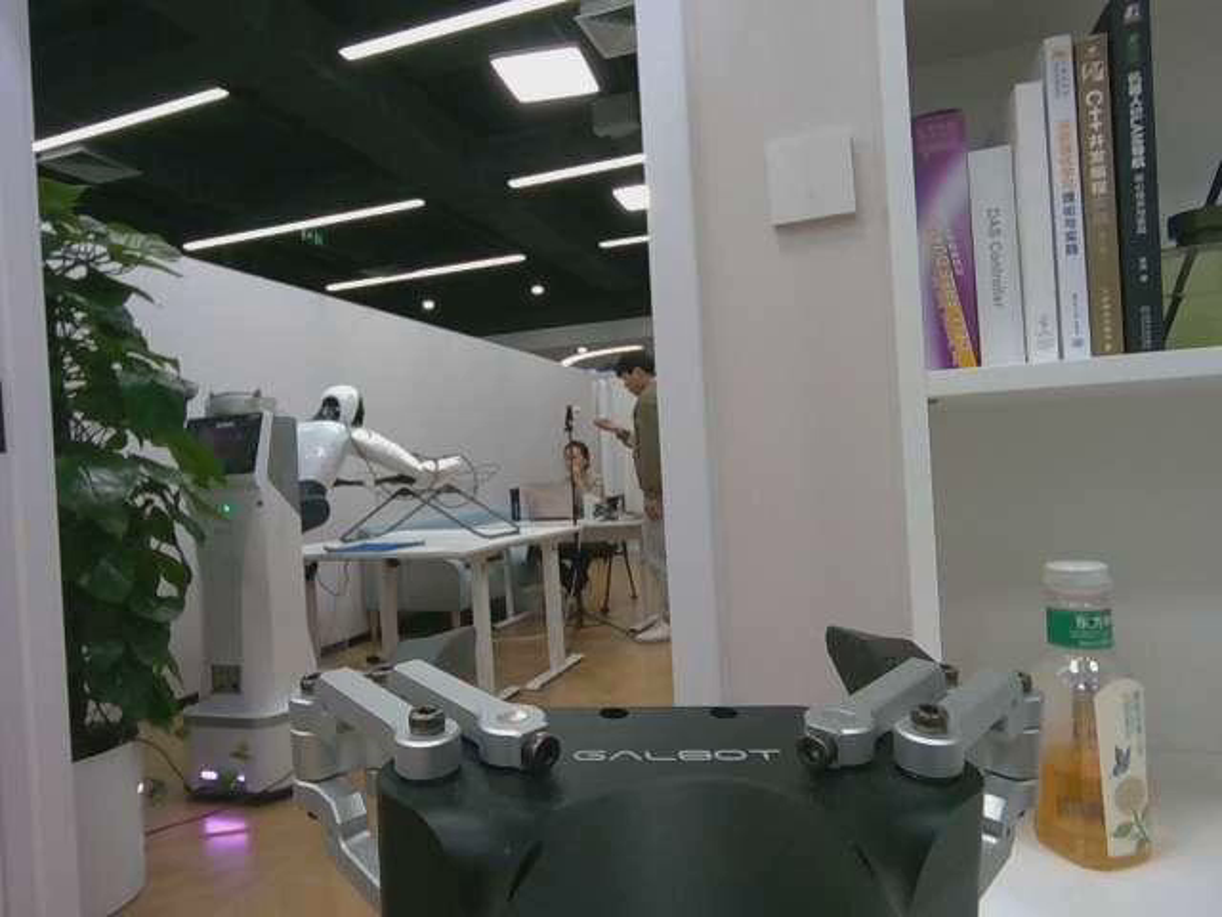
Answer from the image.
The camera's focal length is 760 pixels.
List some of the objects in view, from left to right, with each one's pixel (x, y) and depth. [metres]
green potted plant: [132, 478]; 1.732 m
white humanoid robot: [337, 432]; 2.870 m
white table: [466, 547]; 3.094 m
laptop: [543, 501]; 4.610 m
white square wall switch: [810, 174]; 0.775 m
purple book: [948, 272]; 0.569 m
white book: [1001, 323]; 0.557 m
white book: [1028, 136]; 0.543 m
white book: [1056, 63]; 0.536 m
brown book: [1091, 54]; 0.530 m
plastic tea bottle: [1093, 810]; 0.502 m
black book: [1123, 165]; 0.526 m

